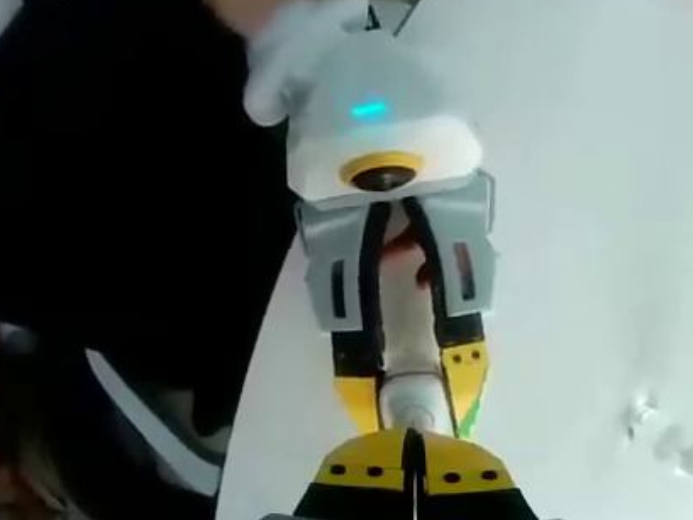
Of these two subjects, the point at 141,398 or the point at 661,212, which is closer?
the point at 661,212

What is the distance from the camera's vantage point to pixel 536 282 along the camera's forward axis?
212 millimetres

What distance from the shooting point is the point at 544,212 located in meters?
0.212

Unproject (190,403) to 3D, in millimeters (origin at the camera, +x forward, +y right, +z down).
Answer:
(275, -141, 121)

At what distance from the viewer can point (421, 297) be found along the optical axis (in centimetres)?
22.3

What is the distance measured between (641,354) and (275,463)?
291 mm

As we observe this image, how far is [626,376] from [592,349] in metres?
0.042

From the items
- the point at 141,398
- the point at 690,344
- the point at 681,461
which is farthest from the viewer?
the point at 141,398

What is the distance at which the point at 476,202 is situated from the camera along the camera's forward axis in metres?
0.154

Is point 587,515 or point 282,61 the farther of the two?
point 587,515

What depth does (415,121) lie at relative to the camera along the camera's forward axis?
94 mm

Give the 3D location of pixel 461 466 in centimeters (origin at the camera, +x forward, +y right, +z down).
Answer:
(7.9, 2.7, 5.4)

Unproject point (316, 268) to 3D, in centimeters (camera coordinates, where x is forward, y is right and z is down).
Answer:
(16.8, -1.4, 0.4)

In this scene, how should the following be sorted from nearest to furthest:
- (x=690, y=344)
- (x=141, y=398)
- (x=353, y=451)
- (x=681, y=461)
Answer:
(x=353, y=451) < (x=681, y=461) < (x=690, y=344) < (x=141, y=398)

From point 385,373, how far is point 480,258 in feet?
0.230

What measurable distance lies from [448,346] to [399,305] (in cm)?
7.4

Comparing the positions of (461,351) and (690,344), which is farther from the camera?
(690,344)

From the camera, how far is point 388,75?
0.317ft

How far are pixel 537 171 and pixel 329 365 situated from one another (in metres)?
0.193

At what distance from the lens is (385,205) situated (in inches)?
6.63

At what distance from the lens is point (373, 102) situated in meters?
0.096

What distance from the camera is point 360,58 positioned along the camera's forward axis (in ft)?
0.328

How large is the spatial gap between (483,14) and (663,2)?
0.750 feet
